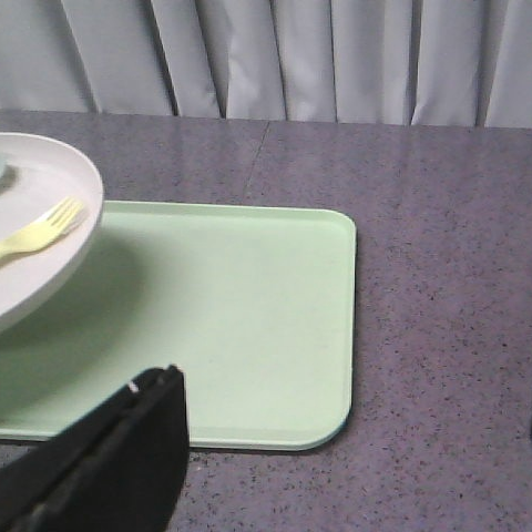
Q1. Suppose another picture is butted against this photo's right edge. Is the plate at [47, 171] nearer that shared border than the opposite edge?
A1. no

Q2. If you stood opposite the camera facing the lens, which side is the plate at [47, 171] on, left or right?
A2. right

